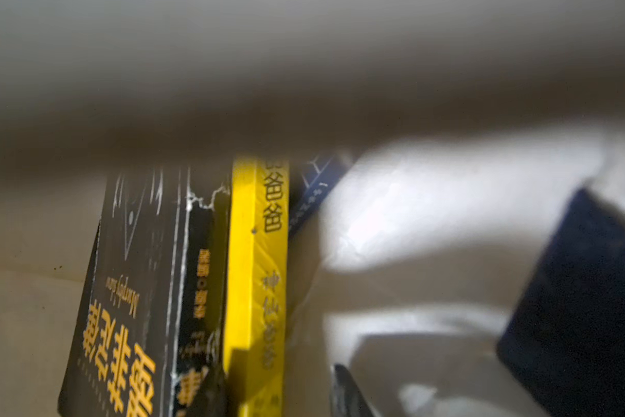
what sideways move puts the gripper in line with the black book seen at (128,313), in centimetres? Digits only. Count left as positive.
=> 5.6
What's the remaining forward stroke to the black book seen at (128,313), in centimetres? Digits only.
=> 3.8
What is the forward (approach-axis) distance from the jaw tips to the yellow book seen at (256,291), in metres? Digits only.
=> 0.012
